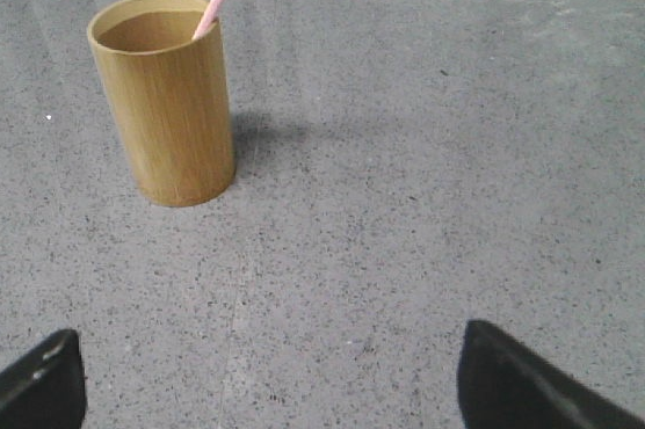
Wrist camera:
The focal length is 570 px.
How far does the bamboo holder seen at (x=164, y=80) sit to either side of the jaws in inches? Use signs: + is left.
2.7
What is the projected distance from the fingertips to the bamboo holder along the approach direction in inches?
10.0
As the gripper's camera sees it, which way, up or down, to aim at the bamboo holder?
up
